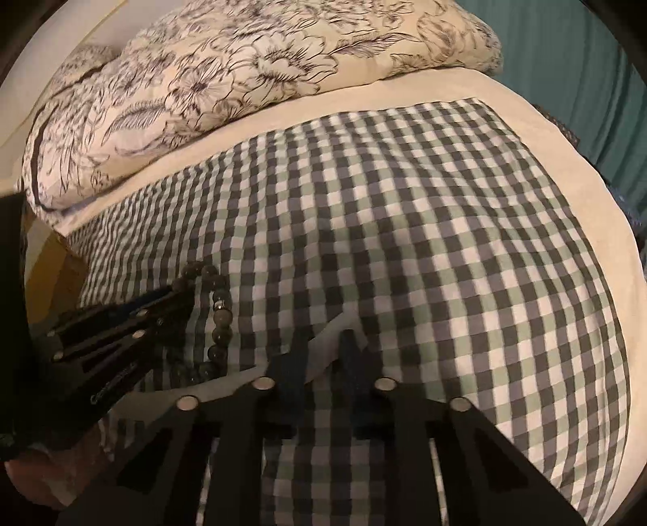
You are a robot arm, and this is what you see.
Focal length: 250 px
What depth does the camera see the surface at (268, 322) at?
5.6 inches.

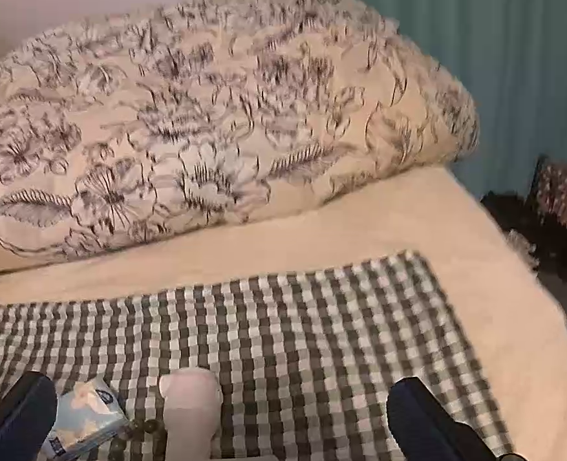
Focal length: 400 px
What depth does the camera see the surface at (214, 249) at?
18.1 inches.

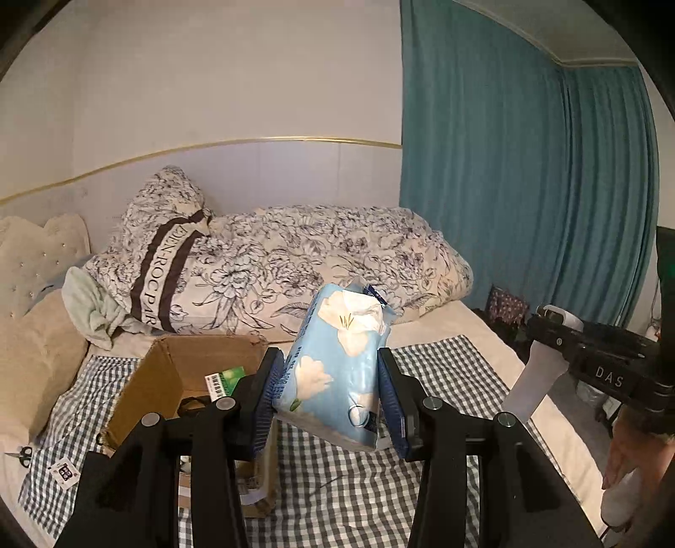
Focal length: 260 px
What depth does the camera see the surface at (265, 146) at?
44.1 inches.

